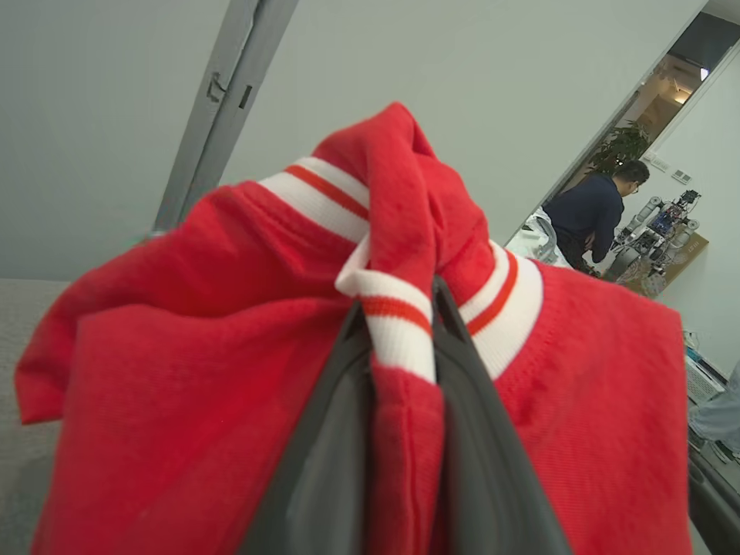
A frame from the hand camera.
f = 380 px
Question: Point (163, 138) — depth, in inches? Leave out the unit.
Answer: 19.3

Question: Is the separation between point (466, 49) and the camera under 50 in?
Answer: Yes

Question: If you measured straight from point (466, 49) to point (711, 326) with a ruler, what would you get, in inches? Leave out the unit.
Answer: 124.5

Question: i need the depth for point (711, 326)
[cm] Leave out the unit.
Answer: 257.2

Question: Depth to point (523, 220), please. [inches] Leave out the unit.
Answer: 42.3

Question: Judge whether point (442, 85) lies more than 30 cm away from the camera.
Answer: Yes

